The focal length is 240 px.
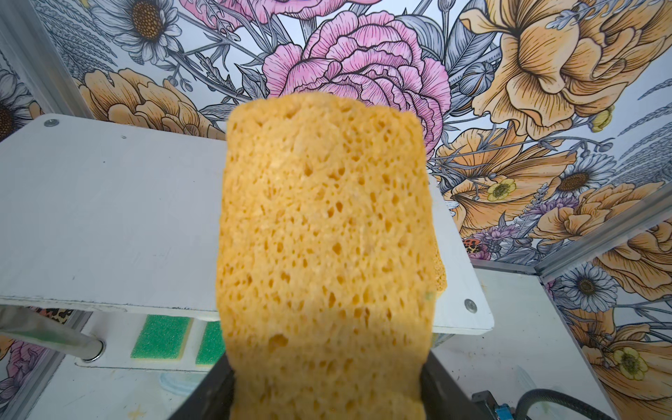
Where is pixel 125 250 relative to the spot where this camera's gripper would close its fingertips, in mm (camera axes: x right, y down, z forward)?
(-169, -13, 104)

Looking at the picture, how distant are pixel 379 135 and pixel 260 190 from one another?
1.55 inches

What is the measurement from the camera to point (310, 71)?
0.38 metres

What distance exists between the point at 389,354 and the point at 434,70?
412 mm

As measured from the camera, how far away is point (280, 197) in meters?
0.07

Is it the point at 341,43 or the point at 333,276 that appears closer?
the point at 333,276

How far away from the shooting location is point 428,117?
16.65 inches

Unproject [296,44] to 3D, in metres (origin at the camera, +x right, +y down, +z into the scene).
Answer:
(-0.046, -0.221, 0.353)

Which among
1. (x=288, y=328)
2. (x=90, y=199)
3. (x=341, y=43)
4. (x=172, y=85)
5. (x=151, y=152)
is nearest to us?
(x=288, y=328)

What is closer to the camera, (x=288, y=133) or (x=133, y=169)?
(x=288, y=133)

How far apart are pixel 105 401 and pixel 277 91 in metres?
0.56

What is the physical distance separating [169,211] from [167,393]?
370 millimetres

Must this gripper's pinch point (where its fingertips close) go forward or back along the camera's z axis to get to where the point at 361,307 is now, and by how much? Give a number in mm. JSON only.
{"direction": "back", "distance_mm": 27}

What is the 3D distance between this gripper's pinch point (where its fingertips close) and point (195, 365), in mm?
410

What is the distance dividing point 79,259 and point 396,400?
24.8 centimetres

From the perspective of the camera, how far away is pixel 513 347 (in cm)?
56.4

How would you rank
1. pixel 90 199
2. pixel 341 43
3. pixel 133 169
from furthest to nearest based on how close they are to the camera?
pixel 341 43, pixel 133 169, pixel 90 199

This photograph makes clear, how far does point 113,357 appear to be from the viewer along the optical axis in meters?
0.37

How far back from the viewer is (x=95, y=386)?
395mm

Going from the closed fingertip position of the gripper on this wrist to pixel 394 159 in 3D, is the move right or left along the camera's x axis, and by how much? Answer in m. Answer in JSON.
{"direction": "right", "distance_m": 0.021}

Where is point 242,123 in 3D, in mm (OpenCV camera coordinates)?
(-27, -23, 74)

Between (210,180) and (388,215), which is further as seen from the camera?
(210,180)

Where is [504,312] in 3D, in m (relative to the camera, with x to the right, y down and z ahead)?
(0.466, 0.271, 0.619)

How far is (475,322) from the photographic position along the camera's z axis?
215 mm

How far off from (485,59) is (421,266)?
16.52 inches

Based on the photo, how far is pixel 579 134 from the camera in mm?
437

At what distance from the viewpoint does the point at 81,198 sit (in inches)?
8.68
